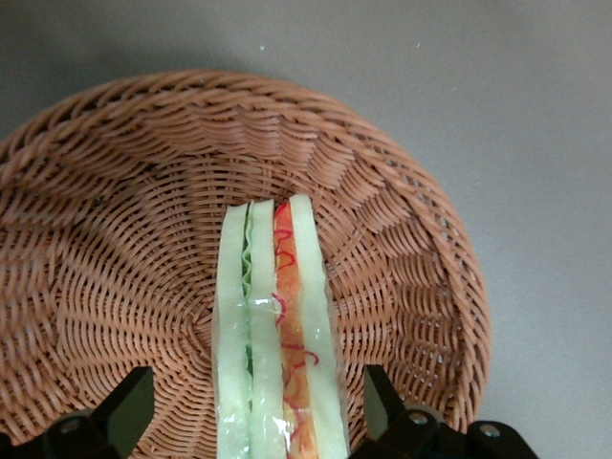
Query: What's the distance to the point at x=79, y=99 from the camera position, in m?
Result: 0.169
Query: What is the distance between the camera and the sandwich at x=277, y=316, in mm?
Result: 155
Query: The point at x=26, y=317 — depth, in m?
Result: 0.221
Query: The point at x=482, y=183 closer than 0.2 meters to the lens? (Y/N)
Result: N
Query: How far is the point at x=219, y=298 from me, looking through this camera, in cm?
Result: 16.7
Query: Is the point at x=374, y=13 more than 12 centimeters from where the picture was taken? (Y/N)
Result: Y
